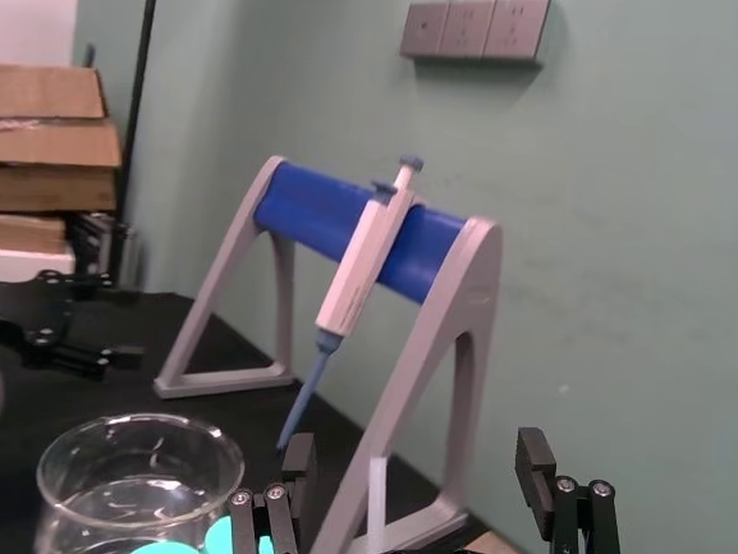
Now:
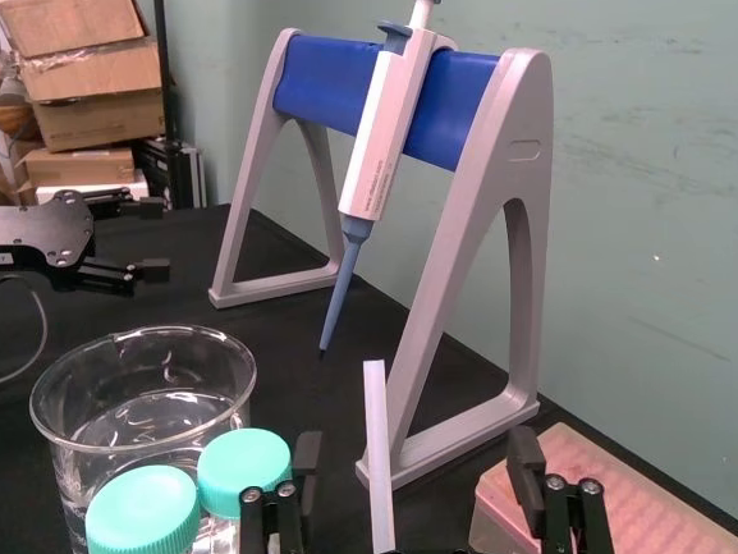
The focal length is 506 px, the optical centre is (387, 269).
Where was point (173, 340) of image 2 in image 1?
[167, 429]
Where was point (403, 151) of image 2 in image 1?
[376, 281]
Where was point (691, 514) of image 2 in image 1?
out of view
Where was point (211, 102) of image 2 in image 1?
[159, 189]
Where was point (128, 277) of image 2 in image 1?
[103, 361]
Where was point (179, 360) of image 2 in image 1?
[169, 448]
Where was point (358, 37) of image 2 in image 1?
[318, 159]
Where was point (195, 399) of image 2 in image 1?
[174, 486]
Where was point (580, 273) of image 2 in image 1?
[499, 395]
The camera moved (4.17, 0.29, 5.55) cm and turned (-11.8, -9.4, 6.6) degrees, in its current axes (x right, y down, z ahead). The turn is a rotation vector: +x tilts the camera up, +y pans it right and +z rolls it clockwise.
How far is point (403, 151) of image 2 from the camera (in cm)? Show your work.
In image 1: (376, 281)
Lens distortion: small
Without the rotation = (376, 281) rotated by (11.8, 9.4, -6.6) degrees = (455, 172)
Disparity in x = 455 - 403 = 52 px
Pixels from centre = 455 - 387 = 68 px
Depth = (focal length * move right - pixels from centre * move ahead) / disparity = (506 * 4.17 - 68 * 5.55) / 52 = (2110.02 - 377.4) / 52 = 1732.62 / 52 = 33.3 cm
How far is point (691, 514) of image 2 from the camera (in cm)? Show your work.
In image 1: out of view, so can't triangulate
Depth ≈ 27.2 cm
